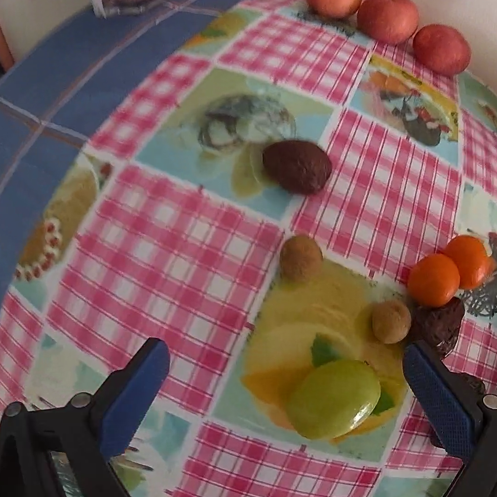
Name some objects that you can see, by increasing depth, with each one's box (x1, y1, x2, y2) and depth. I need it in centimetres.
1. green mango: [286, 359, 381, 440], 12.3 cm
2. dark wrinkled fruit: [408, 297, 465, 359], 14.5 cm
3. brown round fruit: [279, 235, 323, 283], 14.9 cm
4. brown round fruit: [371, 300, 411, 344], 15.1 cm
5. dark wrinkled fruit: [263, 140, 332, 195], 15.9 cm
6. red apple: [412, 24, 471, 76], 22.4 cm

